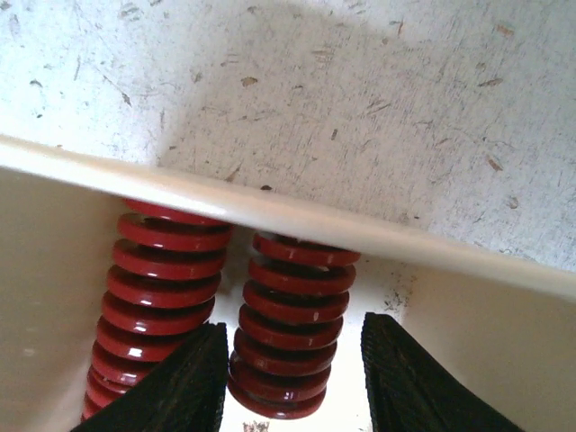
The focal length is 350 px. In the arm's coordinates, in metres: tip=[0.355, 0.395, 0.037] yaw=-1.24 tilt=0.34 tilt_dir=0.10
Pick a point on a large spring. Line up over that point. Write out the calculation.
Large spring: at (291, 319)
Going straight down, the gripper lands at: (288, 335)
Offset right in the image ≈ 0.000 m
Offset up in the image ≈ 0.007 m
Image right, in the arm's axes = (cos(yaw), sin(yaw)) = (cos(-1.24), sin(-1.24)) = (0.325, -0.946)
Image up, in the arm's axes = (-sin(yaw), cos(yaw)) = (0.946, 0.325)
Move = offset right × image right + offset up × image up = 0.000 × (0.325, -0.946) + 0.007 × (0.946, 0.325) = (0.007, 0.002) m
Goal = tip + move = (0.355, 0.395) + (0.007, 0.002) = (0.362, 0.397) m
Distance to move = √(0.007² + 0.002²) = 0.007 m
Lined up already (within 0.02 m)? 0.007 < 0.02, so yes
